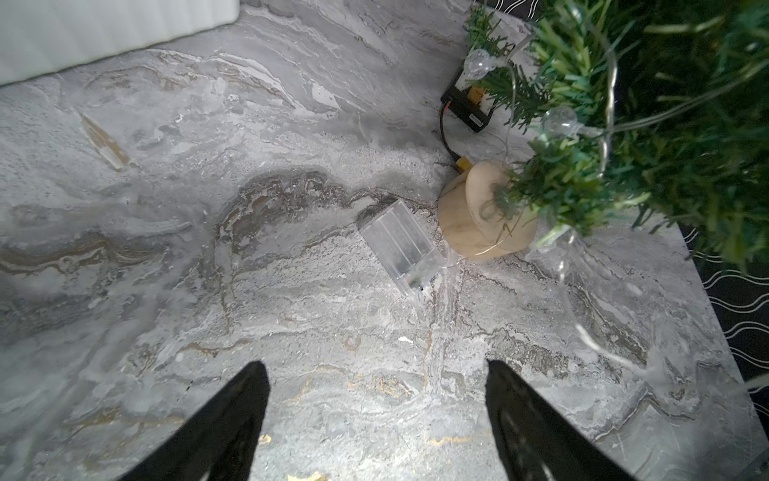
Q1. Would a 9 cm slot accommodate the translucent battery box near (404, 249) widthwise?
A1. Yes

